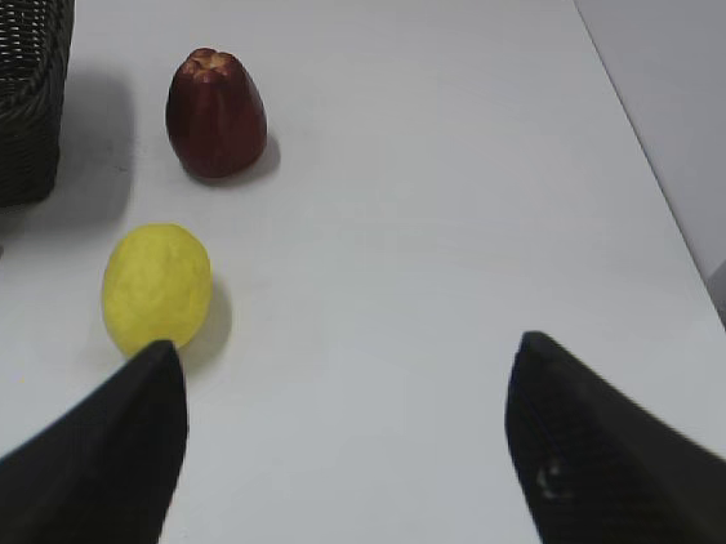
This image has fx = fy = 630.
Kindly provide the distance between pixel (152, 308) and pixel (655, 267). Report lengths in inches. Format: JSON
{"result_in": 13.0}
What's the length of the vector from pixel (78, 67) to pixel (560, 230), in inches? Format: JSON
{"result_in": 15.8}
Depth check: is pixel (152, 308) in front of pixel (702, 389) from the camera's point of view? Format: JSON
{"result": true}
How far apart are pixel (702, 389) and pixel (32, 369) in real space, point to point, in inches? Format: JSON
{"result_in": 15.1}
